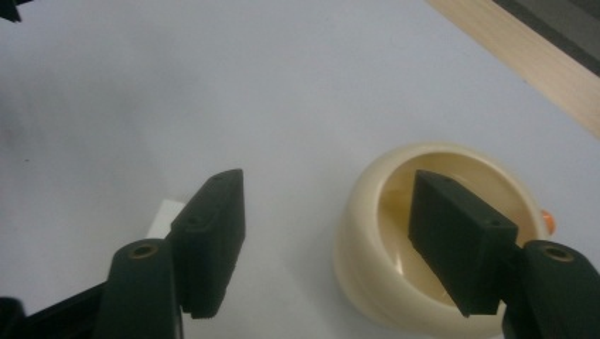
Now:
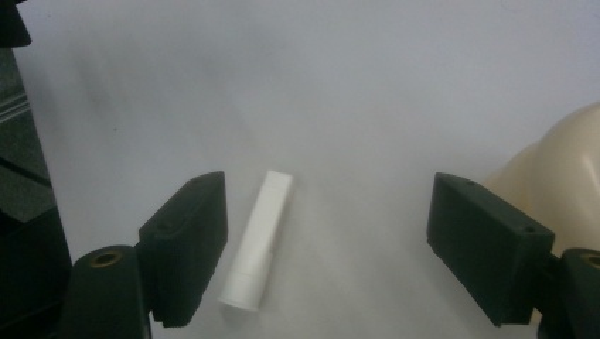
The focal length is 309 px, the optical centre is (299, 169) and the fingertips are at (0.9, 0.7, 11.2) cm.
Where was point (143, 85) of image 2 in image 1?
[58, 117]
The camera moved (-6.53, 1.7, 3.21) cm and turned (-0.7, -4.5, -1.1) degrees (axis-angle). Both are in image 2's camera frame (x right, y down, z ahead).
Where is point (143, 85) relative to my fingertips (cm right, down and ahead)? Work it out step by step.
Match in image 1: (58, 117)
Lens distortion: small
Corrected for the turn = (58, 117) rotated by (0.7, 4.5, 1.1) degrees = (95, 112)
Disparity in x = 95 − 143 = -48 px
Pixels from centre = 95 − 299 = -204 px
Depth = (focal length × move right − pixels from centre × move ahead) / disparity = (309 × (-6.53) − (-204) × 3.21) / (-48) = (-2017.77 − (-654.84)) / (-48) = -1362.93 / (-48) = 28.4 cm
Right of the camera ≈ -14.5 cm
Down from the camera ≈ -7.8 cm
Offset = (right, down, depth) − fingertips = (-14.5, -7.8, 28.4) − (0.9, 0.7, 11.2) = (-15.4, -8.5, 17.2) cm
Between the fingers? no
